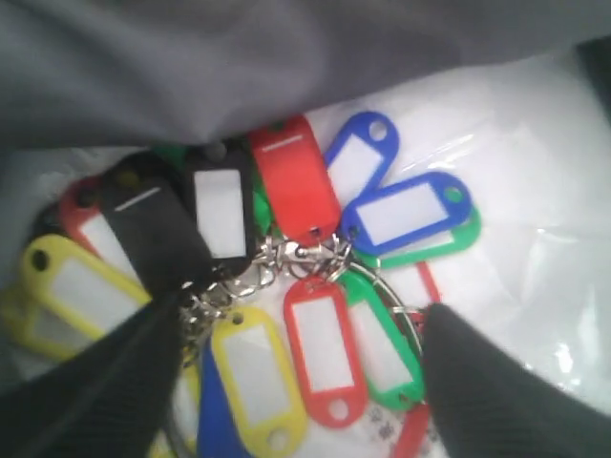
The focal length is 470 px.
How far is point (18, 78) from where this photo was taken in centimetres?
11.8

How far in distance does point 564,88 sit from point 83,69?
158 millimetres

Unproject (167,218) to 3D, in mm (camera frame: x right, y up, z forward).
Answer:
(-44, -3, 149)

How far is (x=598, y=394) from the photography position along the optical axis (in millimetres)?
155

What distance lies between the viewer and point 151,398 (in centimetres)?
9.9

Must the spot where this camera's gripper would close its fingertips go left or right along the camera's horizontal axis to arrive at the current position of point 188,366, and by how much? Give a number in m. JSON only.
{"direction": "left", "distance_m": 0.036}

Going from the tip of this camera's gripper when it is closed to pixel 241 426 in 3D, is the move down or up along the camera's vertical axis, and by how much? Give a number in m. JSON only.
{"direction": "down", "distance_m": 0.035}

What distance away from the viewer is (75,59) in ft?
0.401

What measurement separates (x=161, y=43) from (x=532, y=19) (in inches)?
4.33

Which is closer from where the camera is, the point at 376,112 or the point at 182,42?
the point at 182,42

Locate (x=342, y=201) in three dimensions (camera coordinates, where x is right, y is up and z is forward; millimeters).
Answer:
(13, 2, 164)

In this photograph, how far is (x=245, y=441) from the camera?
0.145 m

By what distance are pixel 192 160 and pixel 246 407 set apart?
0.264ft

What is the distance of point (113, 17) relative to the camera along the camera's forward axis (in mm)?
126

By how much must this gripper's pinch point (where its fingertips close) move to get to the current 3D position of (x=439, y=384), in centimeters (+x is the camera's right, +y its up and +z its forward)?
(3.1, -0.7, -1.4)

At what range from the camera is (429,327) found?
113 millimetres

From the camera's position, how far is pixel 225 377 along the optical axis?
148 millimetres

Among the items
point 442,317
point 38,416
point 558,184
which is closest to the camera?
point 38,416

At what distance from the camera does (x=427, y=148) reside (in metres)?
0.166

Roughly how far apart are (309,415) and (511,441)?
85mm

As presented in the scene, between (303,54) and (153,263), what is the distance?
80 mm

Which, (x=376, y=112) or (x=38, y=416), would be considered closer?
(x=38, y=416)

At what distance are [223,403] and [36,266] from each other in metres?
0.070

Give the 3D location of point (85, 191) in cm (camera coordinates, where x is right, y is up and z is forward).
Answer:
(-7.1, 0.6, 15.2)

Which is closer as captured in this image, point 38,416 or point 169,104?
point 38,416

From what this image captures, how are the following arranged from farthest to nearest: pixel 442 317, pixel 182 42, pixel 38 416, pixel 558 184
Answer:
pixel 558 184, pixel 182 42, pixel 442 317, pixel 38 416

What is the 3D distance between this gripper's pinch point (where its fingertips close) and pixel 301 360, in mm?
35
